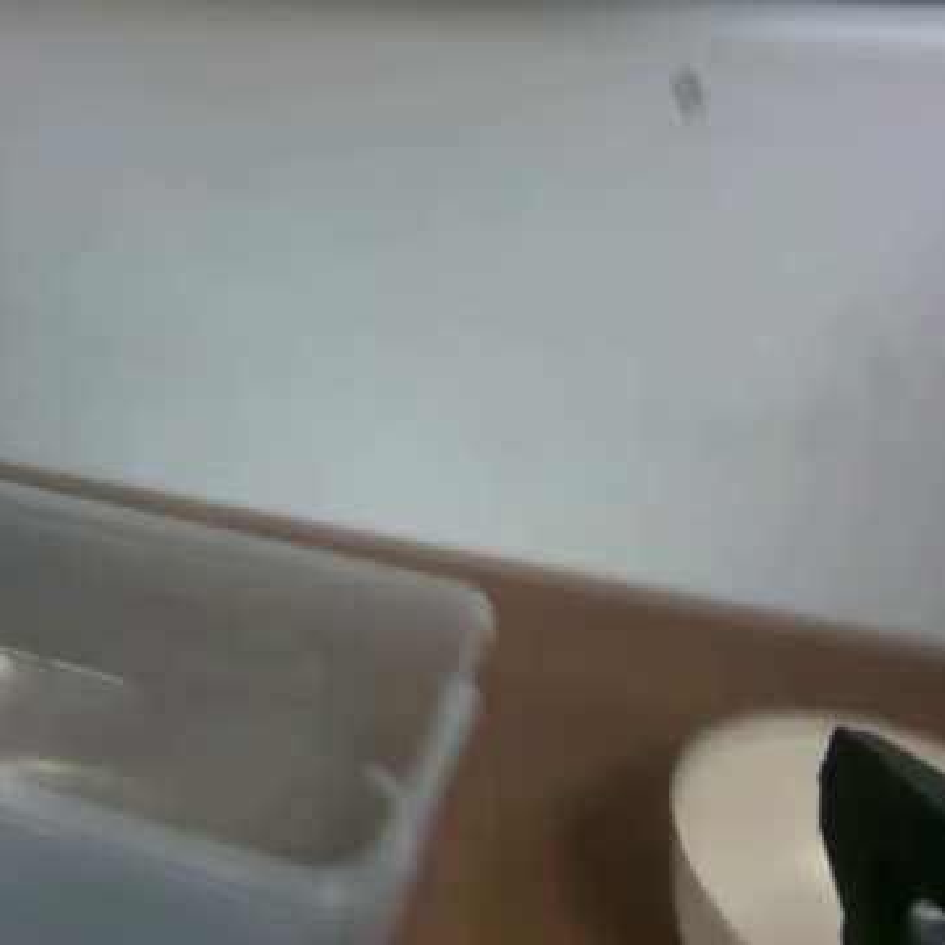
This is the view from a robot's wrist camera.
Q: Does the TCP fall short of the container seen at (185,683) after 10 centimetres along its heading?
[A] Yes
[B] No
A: A
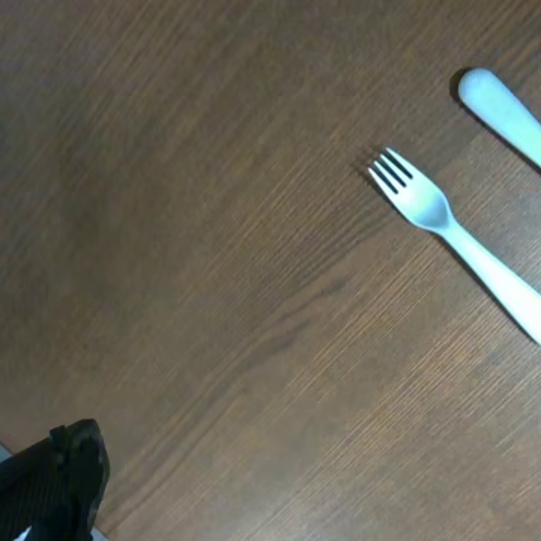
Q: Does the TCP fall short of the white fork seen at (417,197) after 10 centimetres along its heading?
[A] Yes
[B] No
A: A
